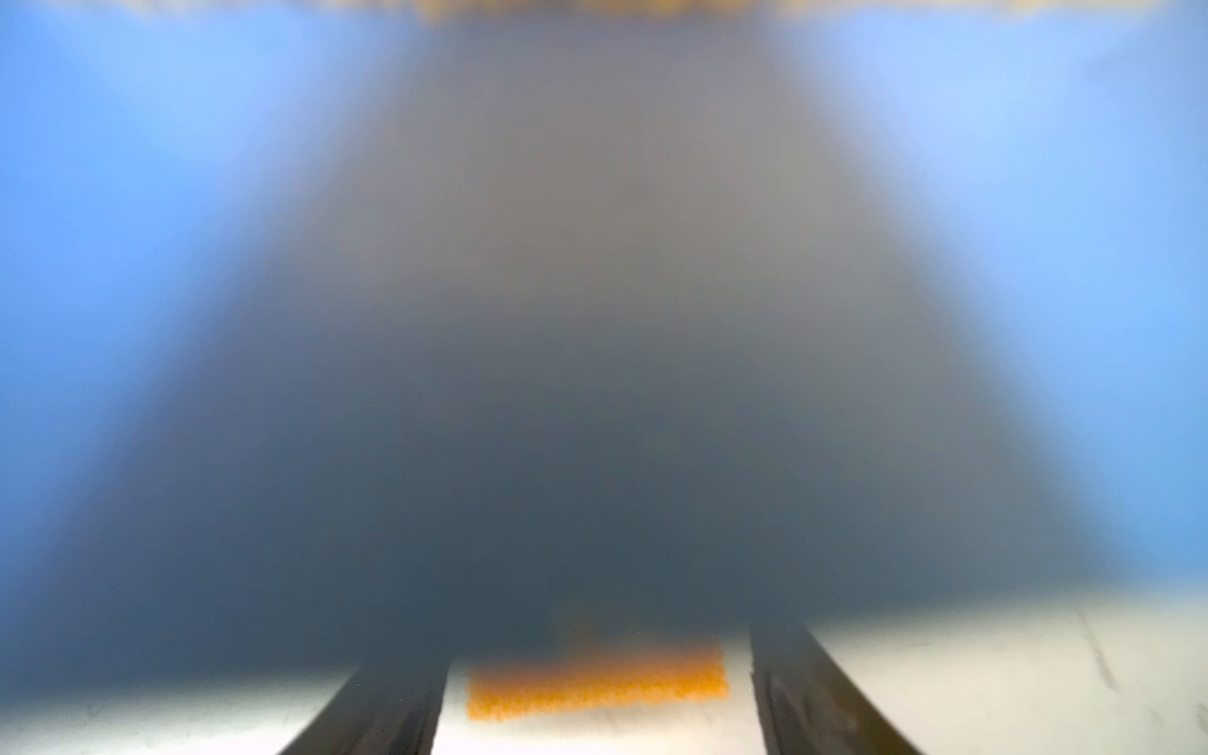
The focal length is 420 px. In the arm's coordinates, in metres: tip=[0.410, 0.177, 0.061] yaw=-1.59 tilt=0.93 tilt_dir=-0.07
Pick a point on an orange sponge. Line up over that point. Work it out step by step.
Orange sponge: at (596, 687)
Where the gripper would land: (593, 610)
Offset right in the image ≈ 0.001 m
Offset up in the image ≈ -0.020 m
Image right, in the arm's axes = (cos(yaw), sin(yaw)) = (cos(-1.59), sin(-1.59)) = (-0.019, -1.000)
Image up, in the arm's axes = (-sin(yaw), cos(yaw)) = (1.000, -0.019)
Move = offset right × image right + offset up × image up = 0.001 × (-0.019, -1.000) + (-0.020) × (1.000, -0.019) = (-0.020, -0.001) m
New position = tip + move = (0.410, 0.177) + (-0.020, -0.001) = (0.390, 0.176) m
Distance to move = √((-0.020)² + (-0.001)²) = 0.02002 m
Lined up before moving (within 0.02 m)? 0.02002 ≥ 0.02, so no
